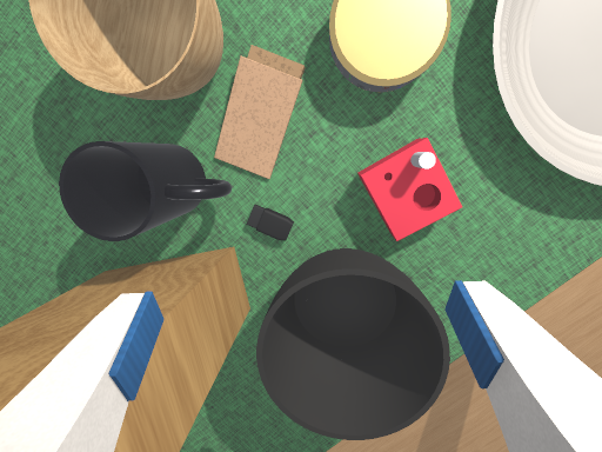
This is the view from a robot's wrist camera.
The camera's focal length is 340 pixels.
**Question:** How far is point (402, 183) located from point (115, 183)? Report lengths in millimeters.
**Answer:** 230 mm.

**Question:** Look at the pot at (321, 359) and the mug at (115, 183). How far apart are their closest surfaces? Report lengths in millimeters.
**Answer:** 78 mm.

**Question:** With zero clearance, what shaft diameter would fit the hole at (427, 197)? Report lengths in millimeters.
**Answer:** 21 mm.

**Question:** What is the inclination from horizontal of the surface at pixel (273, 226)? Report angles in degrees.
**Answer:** 0 degrees.

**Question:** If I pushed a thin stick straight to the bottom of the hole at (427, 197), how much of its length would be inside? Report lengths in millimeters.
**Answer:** 16 mm.

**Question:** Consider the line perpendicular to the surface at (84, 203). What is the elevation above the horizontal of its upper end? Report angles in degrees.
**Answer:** 0 degrees.

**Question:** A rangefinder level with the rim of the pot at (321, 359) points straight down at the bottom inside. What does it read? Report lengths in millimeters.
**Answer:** 90 mm.

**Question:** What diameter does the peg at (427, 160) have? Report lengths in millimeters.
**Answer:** 12 mm.

